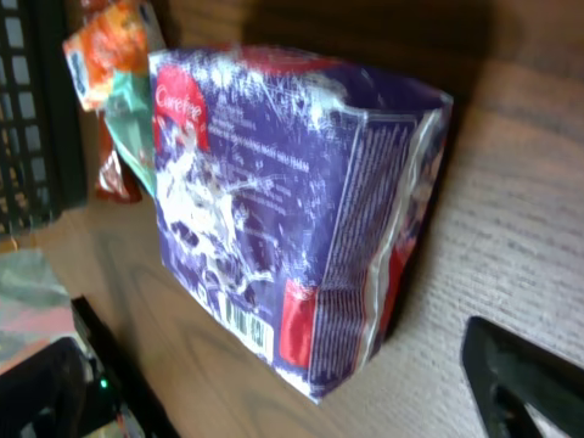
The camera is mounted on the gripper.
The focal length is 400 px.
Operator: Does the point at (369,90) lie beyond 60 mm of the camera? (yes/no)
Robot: yes
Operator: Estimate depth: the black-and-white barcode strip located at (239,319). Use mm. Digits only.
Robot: 163
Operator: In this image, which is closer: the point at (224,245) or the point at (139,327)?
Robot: point at (224,245)
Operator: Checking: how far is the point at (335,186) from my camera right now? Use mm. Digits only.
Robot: 117
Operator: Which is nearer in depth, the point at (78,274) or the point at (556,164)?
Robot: point at (556,164)
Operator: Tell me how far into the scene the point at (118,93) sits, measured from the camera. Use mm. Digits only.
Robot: 249
